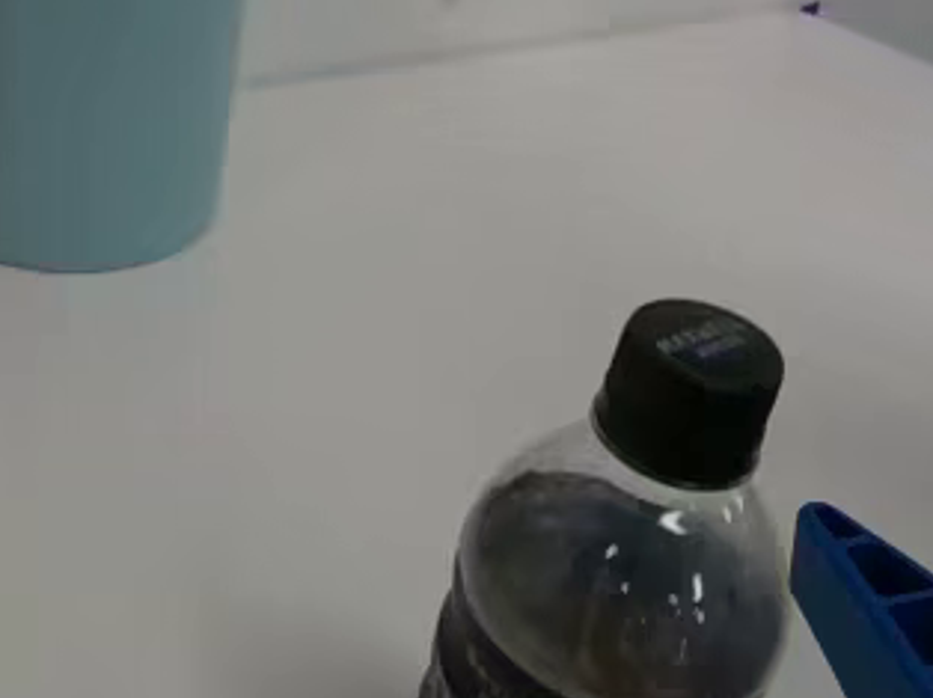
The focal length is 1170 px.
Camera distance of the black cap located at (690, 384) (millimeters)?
202 millimeters
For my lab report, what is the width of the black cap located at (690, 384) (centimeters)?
2.9 centimeters
